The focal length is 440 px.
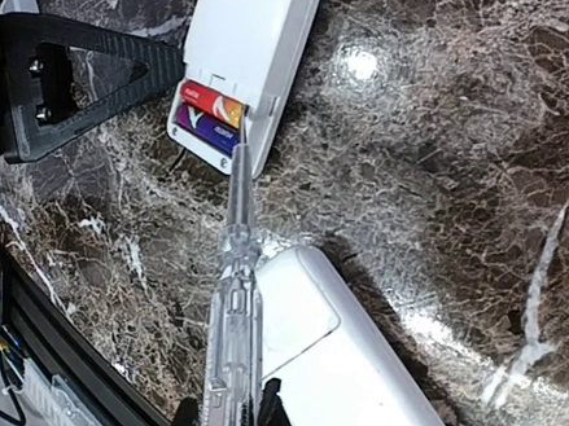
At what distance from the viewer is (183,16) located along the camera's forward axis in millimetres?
199

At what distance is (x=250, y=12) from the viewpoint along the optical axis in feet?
0.51

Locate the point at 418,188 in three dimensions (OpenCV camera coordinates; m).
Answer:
(0.045, -0.008, 0.145)

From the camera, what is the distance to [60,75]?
6.96 inches

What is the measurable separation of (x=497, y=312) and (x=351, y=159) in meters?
0.07

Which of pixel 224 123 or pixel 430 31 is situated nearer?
pixel 430 31

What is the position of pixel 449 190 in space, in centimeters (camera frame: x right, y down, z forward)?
(5.4, -0.7, 13.9)

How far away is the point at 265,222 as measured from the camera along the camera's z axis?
18.2 centimetres

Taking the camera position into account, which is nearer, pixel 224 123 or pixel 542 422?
pixel 542 422

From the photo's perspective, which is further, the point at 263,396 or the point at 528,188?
the point at 528,188

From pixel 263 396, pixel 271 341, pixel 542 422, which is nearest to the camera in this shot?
pixel 263 396

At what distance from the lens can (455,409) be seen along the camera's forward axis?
141mm

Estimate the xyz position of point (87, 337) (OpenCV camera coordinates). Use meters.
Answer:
(-0.130, 0.086, 0.271)

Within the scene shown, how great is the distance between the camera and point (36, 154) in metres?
0.17

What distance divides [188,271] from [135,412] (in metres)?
0.11

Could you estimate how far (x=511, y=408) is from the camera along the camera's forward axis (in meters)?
0.13

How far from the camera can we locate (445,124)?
0.453 ft

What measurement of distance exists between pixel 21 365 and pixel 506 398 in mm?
409

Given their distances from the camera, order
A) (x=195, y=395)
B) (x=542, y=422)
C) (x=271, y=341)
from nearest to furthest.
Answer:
1. (x=542, y=422)
2. (x=271, y=341)
3. (x=195, y=395)

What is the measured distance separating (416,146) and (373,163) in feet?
0.06

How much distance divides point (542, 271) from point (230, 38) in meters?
0.14

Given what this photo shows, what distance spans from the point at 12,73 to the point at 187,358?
0.526 feet

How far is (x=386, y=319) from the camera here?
0.15 m
